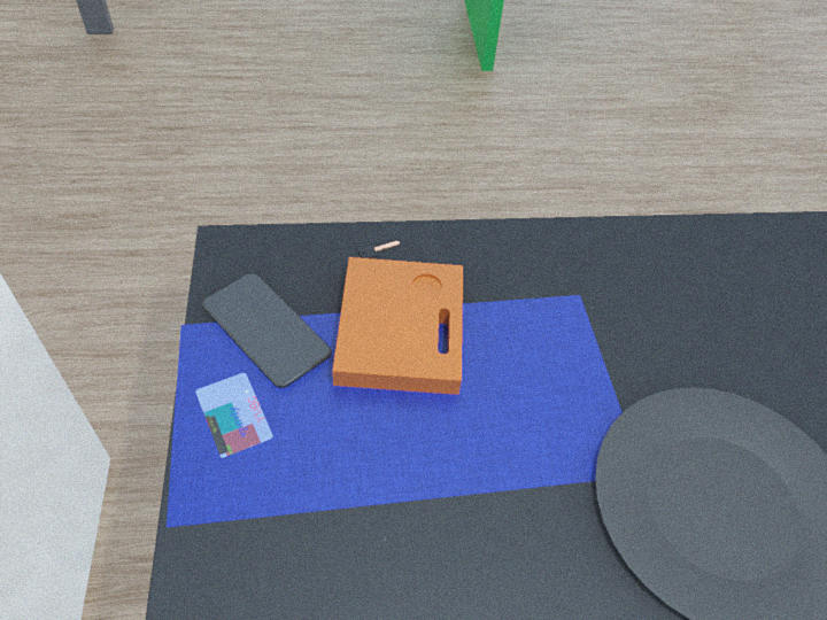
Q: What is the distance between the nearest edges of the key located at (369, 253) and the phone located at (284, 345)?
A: 11.3cm
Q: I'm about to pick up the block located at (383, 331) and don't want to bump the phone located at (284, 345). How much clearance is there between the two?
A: 0.7cm
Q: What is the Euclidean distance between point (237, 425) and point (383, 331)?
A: 17.9cm
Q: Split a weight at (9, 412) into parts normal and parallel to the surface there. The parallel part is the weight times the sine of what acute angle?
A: 90 deg
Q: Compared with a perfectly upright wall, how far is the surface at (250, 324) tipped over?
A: 90 deg
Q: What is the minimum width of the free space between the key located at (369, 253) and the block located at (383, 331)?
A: 2.1cm
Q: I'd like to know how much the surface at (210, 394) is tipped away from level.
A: 0 deg
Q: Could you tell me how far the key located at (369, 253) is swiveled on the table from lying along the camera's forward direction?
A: 60 deg
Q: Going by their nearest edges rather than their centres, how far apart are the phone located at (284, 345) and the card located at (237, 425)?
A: 1.4cm
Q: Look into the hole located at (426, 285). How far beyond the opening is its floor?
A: 0.5cm
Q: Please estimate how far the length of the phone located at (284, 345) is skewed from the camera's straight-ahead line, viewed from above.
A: 46 deg
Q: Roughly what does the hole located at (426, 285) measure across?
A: 3.4cm
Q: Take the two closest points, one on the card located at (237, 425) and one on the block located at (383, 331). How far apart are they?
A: 7.8cm
